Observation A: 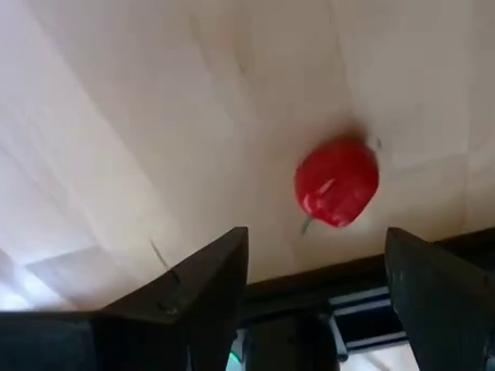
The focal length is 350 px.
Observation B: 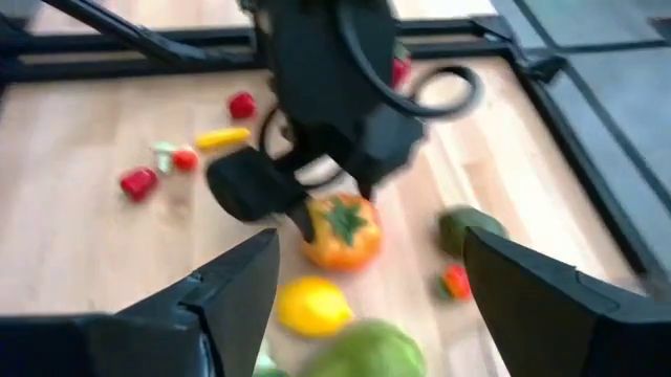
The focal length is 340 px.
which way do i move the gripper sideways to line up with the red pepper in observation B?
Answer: left
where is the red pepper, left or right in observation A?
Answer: right
